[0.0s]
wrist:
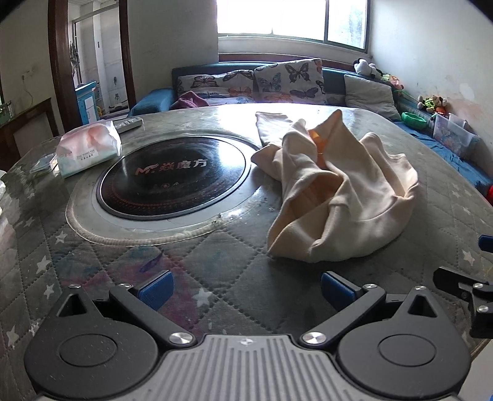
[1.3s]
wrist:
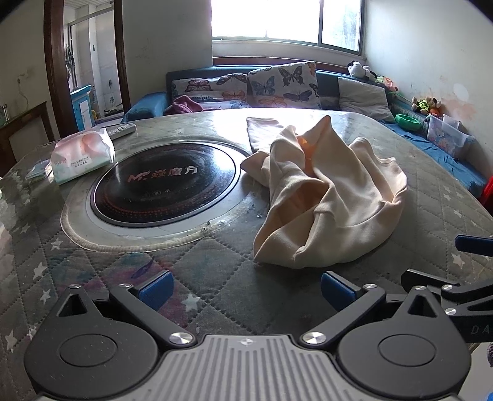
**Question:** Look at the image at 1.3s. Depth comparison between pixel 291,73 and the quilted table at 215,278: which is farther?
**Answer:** Pixel 291,73

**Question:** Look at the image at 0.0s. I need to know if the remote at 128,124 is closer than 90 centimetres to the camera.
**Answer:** Yes

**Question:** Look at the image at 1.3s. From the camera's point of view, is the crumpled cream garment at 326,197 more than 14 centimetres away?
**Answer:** Yes

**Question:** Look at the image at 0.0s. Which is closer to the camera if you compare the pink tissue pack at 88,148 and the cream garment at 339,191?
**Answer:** The cream garment

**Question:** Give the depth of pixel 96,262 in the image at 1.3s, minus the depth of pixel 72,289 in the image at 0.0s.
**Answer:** 12.5 centimetres

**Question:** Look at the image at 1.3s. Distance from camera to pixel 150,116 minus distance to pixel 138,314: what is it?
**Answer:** Approximately 108.5 centimetres

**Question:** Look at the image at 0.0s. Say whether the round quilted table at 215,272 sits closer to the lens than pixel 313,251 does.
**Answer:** No

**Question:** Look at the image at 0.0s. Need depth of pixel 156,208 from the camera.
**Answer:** Approximately 25.4 centimetres

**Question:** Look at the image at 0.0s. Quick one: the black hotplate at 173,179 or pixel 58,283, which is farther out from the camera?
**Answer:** The black hotplate at 173,179

